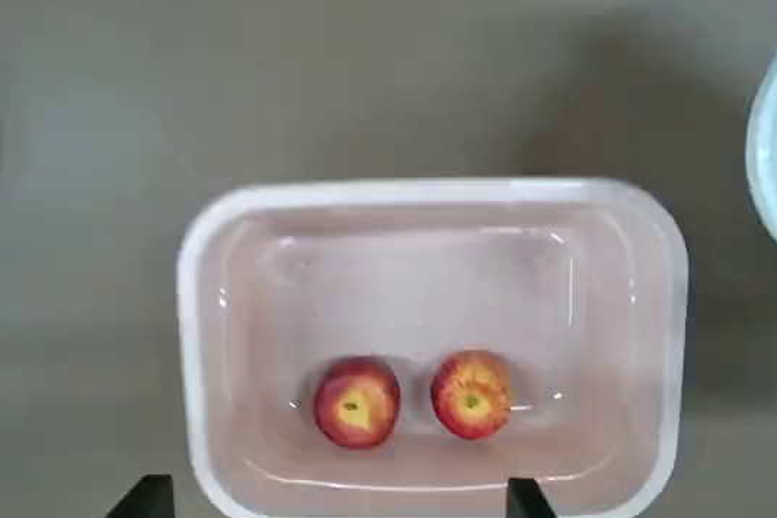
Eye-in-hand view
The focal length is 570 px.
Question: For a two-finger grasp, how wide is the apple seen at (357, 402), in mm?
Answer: 70 mm.

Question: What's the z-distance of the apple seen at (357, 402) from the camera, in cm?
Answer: 45.5 cm.

